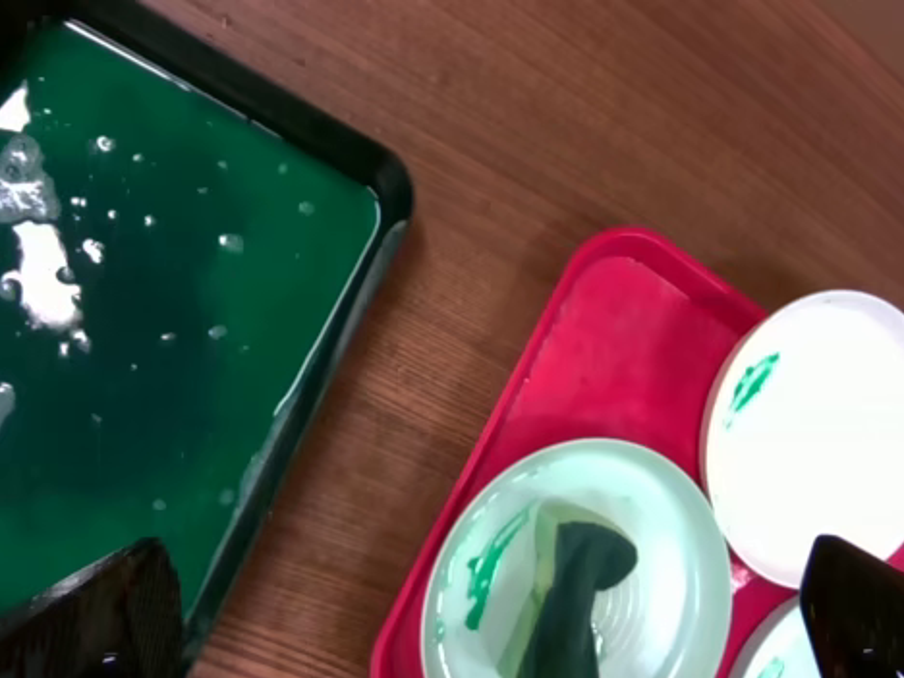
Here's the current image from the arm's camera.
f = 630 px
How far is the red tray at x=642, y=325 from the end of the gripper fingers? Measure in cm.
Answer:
approx. 29.0 centimeters
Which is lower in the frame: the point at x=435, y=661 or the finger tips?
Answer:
the point at x=435, y=661
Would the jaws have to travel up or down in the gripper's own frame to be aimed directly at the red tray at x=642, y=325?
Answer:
down
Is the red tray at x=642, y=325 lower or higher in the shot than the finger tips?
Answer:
higher
